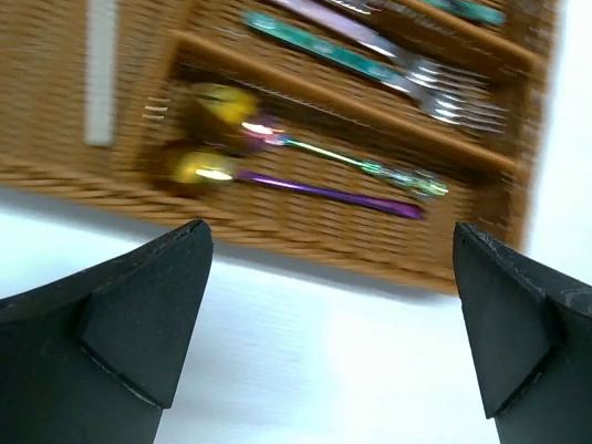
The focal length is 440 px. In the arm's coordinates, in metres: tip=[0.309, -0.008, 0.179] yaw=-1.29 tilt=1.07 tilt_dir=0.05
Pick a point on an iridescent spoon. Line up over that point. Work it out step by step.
Iridescent spoon: pixel (217, 120)
Going straight down, the gripper lands at: (265, 235)
Error right in the picture ≈ -0.029 m
Error up in the picture ≈ 0.071 m
Picture right, in the arm's axes = (cos(yaw), sin(yaw)) = (cos(-1.29), sin(-1.29)) = (0.277, -0.961)
Picture up, in the arm's axes = (-sin(yaw), cos(yaw)) = (0.961, 0.277)
Move = error right * picture right + error up * picture up = -0.029 * (0.277, -0.961) + 0.071 * (0.961, 0.277) = (0.060, 0.048) m
New position = tip + move = (0.309, -0.008) + (0.060, 0.048) = (0.369, 0.040) m
Distance to move = sqrt(0.060^2 + 0.048^2) = 0.077 m
Lined up before the move (within 0.02 m)? 0.077 >= 0.02, so no
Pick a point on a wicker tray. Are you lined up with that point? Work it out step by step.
Wicker tray: pixel (183, 34)
Going straight down, the gripper lands at: (265, 235)
Error right in the picture ≈ -0.051 m
Error up in the picture ≈ 0.112 m
Picture right, in the arm's axes = (cos(yaw), sin(yaw)) = (cos(-1.29), sin(-1.29)) = (0.277, -0.961)
Picture up, in the arm's axes = (-sin(yaw), cos(yaw)) = (0.961, 0.277)
Move = error right * picture right + error up * picture up = -0.051 * (0.277, -0.961) + 0.112 * (0.961, 0.277) = (0.094, 0.080) m
New position = tip + move = (0.309, -0.008) + (0.094, 0.080) = (0.403, 0.072) m
Distance to move = sqrt(0.094^2 + 0.080^2) = 0.123 m
Lined up (within 0.02 m)? 0.123 >= 0.02, so no
